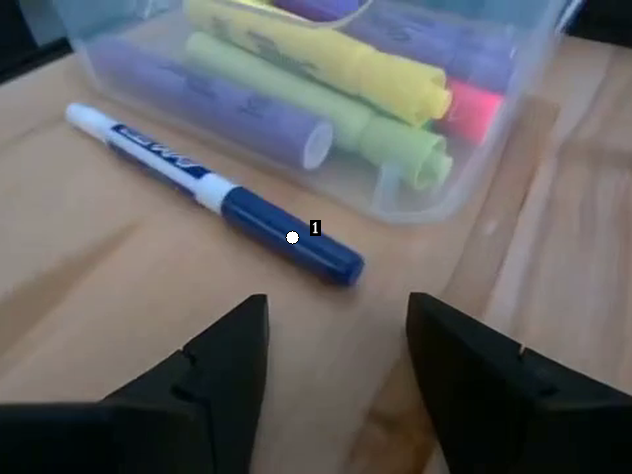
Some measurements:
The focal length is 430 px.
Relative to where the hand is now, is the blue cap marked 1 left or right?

left

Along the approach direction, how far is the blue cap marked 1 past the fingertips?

about 0.9 centimeters

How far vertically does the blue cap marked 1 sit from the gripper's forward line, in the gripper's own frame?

up: 1.7 centimeters

